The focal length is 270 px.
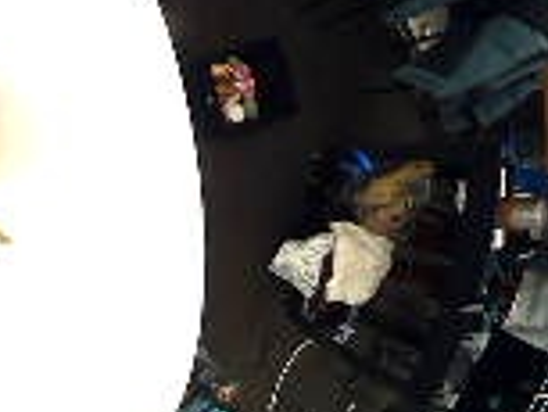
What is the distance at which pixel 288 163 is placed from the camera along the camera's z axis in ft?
4.172

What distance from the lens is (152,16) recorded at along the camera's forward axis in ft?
0.521

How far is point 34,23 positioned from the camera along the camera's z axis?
0.109 metres

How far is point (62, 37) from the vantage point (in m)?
0.125

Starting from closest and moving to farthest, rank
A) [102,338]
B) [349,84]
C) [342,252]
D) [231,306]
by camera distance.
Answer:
[102,338], [342,252], [231,306], [349,84]

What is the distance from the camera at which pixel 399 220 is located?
100.3 cm

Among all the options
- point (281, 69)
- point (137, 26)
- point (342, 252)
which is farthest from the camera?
point (342, 252)

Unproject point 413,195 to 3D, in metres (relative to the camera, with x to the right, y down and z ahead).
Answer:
(0.692, -0.018, 1.307)

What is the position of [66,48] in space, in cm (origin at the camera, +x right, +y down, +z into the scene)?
(-14.6, -10.2, 12.9)

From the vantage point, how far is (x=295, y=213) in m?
1.352

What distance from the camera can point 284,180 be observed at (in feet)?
4.193

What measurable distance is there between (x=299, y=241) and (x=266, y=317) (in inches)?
20.17

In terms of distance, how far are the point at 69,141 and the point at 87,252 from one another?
8.5 cm

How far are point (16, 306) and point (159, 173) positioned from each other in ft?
0.528

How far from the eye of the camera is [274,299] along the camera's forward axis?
4.566 feet

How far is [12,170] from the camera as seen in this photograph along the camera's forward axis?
13.1 cm

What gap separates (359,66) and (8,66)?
68.52 inches

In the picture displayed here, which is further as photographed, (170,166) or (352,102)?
(352,102)

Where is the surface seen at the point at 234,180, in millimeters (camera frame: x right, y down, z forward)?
(-162, -100, 1124)

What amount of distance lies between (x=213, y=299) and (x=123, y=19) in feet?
3.893

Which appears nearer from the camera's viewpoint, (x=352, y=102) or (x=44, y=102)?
(x=44, y=102)

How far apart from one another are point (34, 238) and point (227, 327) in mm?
1246
